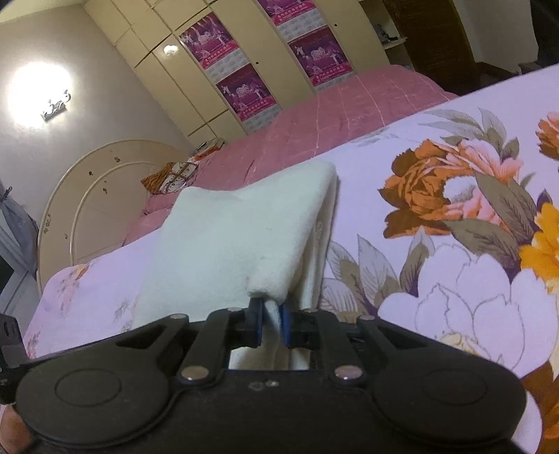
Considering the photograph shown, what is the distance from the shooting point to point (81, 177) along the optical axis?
137.2 centimetres

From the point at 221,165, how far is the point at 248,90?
0.98 meters

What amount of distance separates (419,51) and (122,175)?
309.3 centimetres

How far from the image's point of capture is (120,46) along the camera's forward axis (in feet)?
5.89

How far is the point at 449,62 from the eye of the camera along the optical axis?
1.88m

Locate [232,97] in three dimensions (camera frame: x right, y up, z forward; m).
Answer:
(-0.376, 1.369, 2.217)

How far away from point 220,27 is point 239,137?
3.780ft

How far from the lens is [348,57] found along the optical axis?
1815 millimetres

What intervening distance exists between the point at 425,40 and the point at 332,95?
176.2 cm

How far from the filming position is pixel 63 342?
0.39 meters

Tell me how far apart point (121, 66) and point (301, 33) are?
1.78 meters

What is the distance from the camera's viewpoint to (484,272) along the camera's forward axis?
109mm

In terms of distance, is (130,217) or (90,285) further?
(130,217)

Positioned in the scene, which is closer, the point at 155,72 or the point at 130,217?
the point at 130,217

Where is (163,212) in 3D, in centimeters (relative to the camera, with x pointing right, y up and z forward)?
(-70.8, 18.6, 160.6)

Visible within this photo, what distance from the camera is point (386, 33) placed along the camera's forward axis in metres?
1.85

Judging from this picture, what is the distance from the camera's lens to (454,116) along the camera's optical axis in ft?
0.69

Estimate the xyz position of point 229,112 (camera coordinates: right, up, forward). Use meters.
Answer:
(-0.421, 1.263, 2.336)

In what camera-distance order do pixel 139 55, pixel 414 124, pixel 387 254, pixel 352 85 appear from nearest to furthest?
pixel 387 254 < pixel 414 124 < pixel 352 85 < pixel 139 55

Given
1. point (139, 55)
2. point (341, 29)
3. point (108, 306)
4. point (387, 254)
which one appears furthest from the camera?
point (139, 55)

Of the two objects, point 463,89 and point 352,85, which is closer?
point 352,85

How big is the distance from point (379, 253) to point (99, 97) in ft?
8.02

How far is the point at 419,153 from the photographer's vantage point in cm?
21.0
